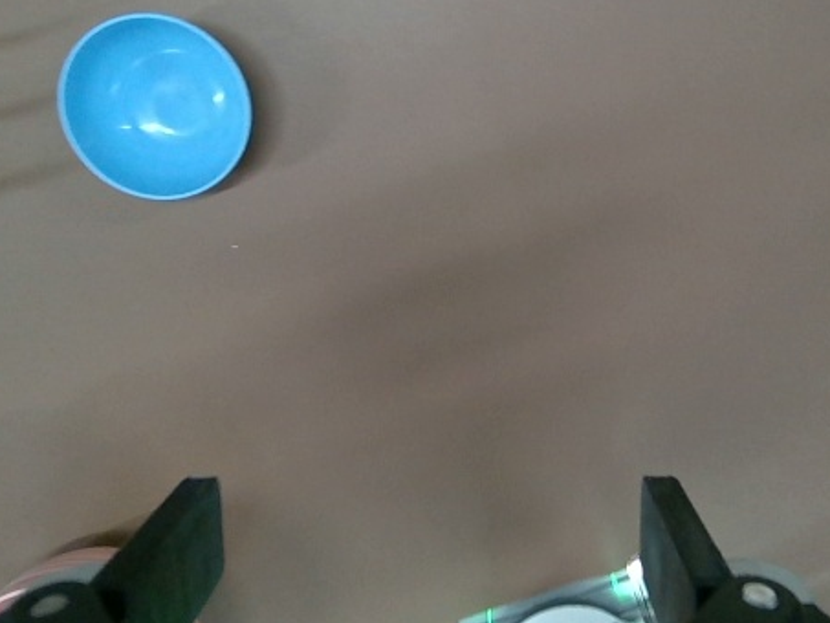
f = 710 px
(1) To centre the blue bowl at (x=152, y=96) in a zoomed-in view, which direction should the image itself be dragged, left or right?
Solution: right
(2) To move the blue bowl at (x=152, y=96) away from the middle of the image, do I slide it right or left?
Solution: left
